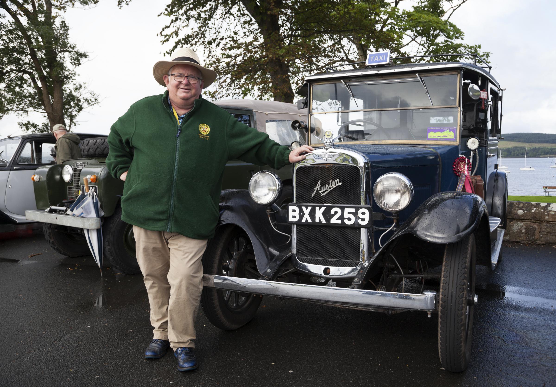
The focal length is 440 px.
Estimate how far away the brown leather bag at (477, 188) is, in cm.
399.8
